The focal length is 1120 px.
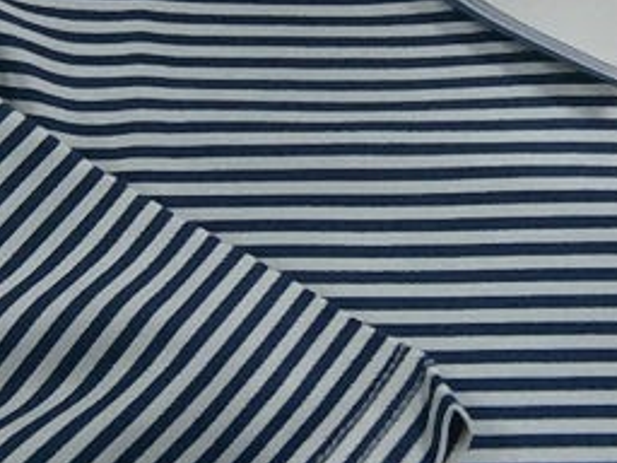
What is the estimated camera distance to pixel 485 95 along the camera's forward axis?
0.922 feet

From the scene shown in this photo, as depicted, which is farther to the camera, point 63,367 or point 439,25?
point 439,25

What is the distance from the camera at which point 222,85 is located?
0.894 feet

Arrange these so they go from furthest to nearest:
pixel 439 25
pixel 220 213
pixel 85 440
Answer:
pixel 439 25, pixel 220 213, pixel 85 440

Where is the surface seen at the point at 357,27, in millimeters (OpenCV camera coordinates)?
(13, -52, 285)

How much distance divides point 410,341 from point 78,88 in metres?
0.099

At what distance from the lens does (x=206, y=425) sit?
244 mm

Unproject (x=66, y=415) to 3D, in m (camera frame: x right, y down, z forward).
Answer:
(-0.052, 0.039, 0.241)

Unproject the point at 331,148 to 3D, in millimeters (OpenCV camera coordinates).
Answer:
(5, -20, 269)

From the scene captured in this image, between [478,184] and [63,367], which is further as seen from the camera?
[478,184]

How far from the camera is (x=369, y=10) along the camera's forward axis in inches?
11.28

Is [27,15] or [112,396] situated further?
[27,15]

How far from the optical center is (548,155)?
0.905ft

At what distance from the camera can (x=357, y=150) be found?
0.270m

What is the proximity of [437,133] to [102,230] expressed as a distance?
0.084 m

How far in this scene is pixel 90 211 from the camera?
0.838ft

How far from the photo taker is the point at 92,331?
24.7cm

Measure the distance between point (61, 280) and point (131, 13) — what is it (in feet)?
0.233

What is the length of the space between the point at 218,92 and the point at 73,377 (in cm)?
7.7

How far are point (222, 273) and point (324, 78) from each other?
5.7 cm

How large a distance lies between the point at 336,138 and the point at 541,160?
0.165ft

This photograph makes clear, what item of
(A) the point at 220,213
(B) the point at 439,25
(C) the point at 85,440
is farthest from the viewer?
(B) the point at 439,25

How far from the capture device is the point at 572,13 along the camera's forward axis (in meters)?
0.284
